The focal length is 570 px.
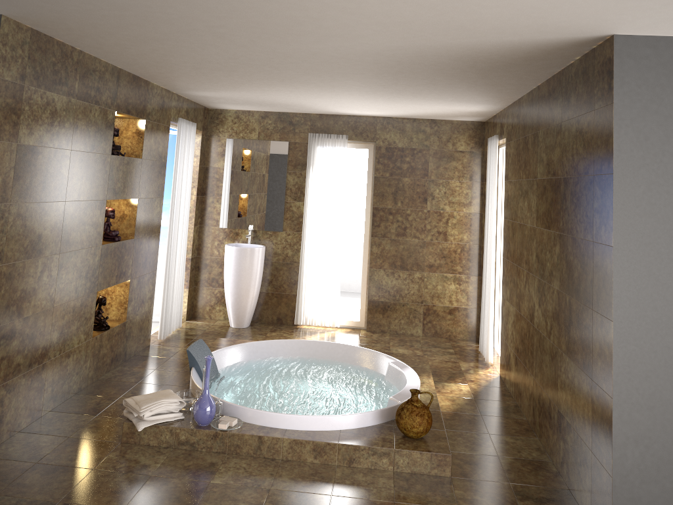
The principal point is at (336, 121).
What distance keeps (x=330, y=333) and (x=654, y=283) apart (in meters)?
4.27

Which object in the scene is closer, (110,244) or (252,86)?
(110,244)

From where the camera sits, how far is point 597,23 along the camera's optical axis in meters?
2.75

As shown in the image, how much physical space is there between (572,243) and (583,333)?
0.51m

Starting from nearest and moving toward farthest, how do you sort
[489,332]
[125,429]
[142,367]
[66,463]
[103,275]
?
[66,463] → [125,429] → [103,275] → [142,367] → [489,332]

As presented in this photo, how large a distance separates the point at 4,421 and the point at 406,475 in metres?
2.42

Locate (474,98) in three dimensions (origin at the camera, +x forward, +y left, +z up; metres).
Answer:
(5.12, -1.24, 0.21)

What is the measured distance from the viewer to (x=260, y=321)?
21.8ft

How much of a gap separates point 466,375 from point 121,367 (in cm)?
304

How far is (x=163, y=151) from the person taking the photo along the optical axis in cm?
563

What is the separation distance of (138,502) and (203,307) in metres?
3.91

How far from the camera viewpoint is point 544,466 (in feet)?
11.5

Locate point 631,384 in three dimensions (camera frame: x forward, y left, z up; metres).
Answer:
(2.72, -1.41, -1.25)

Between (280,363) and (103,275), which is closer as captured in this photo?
(103,275)

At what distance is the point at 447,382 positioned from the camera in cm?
496

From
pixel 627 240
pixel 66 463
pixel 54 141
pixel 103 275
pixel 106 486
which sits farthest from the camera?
pixel 103 275

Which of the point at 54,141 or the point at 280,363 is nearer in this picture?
the point at 54,141

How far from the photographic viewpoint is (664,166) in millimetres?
2819

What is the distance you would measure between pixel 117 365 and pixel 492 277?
354 centimetres

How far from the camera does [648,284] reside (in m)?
2.76

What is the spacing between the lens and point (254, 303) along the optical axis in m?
6.41

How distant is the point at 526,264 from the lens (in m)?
4.47

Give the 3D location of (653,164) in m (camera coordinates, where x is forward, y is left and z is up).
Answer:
(2.82, -1.58, -0.21)
